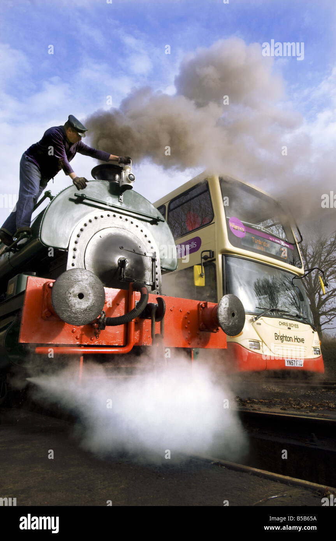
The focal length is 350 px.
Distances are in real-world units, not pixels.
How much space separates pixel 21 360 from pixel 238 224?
396 centimetres

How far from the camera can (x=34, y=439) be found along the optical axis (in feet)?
9.30

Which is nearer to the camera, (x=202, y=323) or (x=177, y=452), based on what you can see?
(x=177, y=452)

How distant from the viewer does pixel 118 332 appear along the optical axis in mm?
2617

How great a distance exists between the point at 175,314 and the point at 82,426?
141cm

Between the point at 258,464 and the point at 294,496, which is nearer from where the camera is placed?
the point at 294,496

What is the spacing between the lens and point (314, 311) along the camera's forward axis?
14.6 meters

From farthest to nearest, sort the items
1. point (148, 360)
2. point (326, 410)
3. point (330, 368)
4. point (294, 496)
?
point (330, 368) > point (326, 410) > point (148, 360) > point (294, 496)

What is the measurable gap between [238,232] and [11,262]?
3.40 m

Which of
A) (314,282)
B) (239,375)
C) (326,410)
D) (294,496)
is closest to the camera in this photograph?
(294,496)

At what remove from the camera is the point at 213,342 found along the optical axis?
10.3ft

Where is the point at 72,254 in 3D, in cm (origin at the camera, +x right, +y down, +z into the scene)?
(-77, -13, 281)

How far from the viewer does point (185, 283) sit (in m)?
5.77

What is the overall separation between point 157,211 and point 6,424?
271cm

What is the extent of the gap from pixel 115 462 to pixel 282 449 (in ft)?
4.27

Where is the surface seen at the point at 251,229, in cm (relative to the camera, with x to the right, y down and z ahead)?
(137, -68, 575)

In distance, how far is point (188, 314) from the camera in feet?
9.93

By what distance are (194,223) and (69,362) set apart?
12.4 ft

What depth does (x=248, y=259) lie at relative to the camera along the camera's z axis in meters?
5.50

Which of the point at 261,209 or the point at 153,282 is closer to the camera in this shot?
the point at 153,282

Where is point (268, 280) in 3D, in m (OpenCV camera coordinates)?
(1.62, 0.15, 5.65)

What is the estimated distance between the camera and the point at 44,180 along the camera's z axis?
3471mm

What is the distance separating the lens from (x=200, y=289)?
5480mm
